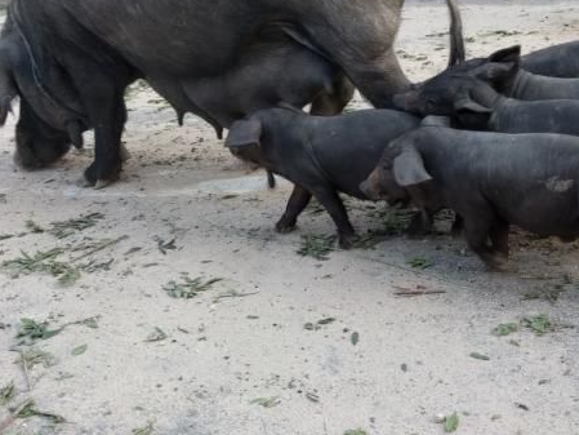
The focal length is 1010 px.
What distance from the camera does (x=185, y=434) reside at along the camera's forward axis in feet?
9.44

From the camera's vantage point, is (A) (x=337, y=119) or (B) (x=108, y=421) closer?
(B) (x=108, y=421)

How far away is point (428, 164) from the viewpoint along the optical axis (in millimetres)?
3446

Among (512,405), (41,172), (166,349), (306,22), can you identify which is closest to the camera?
(512,405)

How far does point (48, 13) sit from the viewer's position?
179 inches

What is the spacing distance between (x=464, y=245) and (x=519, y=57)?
0.79 meters

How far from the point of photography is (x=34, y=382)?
3277 mm

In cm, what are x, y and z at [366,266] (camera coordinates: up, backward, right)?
(-18, -372, 28)

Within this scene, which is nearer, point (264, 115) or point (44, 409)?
point (44, 409)

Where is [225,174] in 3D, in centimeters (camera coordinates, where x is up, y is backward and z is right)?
(21, -496, -31)

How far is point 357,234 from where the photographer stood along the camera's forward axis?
4030 mm

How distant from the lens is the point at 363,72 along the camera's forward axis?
3.94 meters

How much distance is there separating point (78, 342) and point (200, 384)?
57 cm

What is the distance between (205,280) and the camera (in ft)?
12.4

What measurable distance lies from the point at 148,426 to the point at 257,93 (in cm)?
176

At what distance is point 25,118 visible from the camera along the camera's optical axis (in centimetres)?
527

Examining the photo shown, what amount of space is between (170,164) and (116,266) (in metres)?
1.28

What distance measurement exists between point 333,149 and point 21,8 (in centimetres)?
184

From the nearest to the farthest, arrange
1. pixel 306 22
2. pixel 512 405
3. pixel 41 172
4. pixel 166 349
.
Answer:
pixel 512 405, pixel 166 349, pixel 306 22, pixel 41 172

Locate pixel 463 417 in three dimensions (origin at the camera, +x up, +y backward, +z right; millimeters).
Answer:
(-536, -2737, 468)

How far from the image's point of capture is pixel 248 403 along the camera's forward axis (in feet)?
9.72

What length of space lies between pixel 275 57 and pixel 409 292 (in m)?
1.26

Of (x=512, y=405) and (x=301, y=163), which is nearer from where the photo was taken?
(x=512, y=405)
